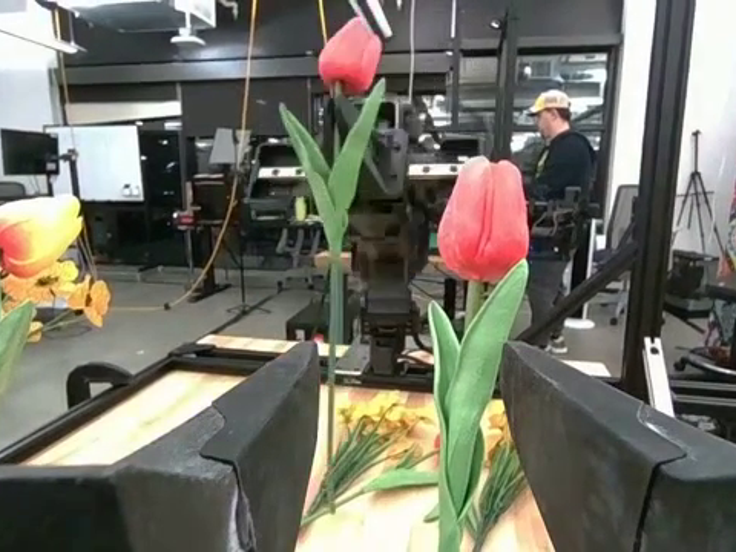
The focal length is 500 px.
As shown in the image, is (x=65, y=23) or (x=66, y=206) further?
(x=65, y=23)

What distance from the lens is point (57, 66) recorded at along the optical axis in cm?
488.3

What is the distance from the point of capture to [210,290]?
4807mm

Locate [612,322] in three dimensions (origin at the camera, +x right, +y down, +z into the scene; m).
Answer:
(1.978, 0.380, 4.010)

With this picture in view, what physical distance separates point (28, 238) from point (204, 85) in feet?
16.87

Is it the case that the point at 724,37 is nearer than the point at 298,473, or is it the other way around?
the point at 298,473

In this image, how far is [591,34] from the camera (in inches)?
176.38

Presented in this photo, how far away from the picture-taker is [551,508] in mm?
83

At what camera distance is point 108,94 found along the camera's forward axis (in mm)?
4939

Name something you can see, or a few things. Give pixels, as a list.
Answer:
- person [563, 146]

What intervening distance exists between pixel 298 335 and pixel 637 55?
403.1 cm

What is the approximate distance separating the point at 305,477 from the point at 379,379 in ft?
2.28

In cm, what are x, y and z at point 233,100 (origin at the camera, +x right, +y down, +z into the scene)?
(-129.3, -168.8, 477.3)

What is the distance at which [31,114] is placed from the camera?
464.8 cm

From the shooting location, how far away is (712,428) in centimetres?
68.4

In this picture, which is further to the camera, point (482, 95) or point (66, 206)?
point (482, 95)

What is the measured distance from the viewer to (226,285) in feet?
16.44

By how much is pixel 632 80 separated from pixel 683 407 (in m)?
4.63
